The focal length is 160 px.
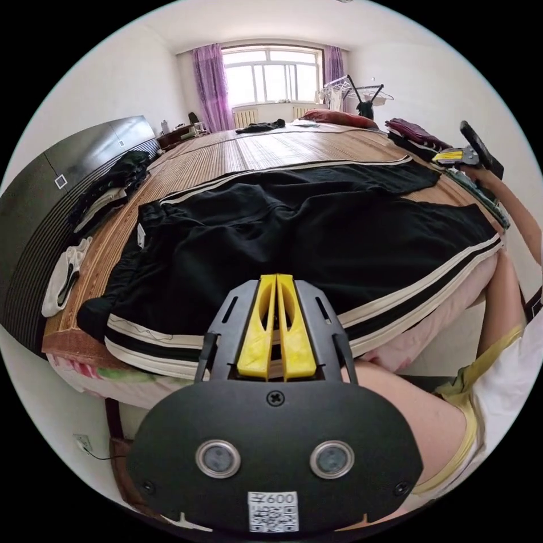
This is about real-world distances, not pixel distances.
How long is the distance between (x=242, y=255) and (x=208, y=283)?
6.8 centimetres

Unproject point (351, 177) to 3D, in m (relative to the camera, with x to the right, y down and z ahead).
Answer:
(0.259, -0.309, 0.437)

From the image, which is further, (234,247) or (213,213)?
(213,213)

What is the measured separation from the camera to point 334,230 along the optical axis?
0.279m

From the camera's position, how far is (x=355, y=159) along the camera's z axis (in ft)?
1.824

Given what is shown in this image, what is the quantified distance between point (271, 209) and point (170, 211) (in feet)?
0.883

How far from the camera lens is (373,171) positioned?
0.475 m

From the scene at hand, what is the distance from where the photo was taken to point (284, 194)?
1.248ft

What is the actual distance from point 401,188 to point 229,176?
60.9 centimetres

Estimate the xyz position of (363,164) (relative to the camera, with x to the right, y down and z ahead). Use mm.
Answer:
(382, -450, 519)

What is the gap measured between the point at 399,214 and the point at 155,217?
1.996 ft

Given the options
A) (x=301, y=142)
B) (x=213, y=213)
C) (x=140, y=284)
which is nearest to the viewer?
(x=140, y=284)

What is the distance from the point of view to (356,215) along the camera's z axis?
29.5 centimetres

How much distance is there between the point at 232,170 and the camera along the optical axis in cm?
54.1

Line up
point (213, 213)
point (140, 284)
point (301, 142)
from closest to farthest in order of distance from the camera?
point (140, 284) < point (213, 213) < point (301, 142)

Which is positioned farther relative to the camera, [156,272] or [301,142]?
[301,142]

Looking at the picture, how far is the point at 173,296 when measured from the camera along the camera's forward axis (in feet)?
0.731

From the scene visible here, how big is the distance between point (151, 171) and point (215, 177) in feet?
2.645

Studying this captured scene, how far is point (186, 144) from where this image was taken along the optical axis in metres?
1.394

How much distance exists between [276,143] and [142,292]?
98.3cm

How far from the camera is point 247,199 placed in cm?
36.9

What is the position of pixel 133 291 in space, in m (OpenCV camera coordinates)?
(-0.242, 0.034, 0.218)
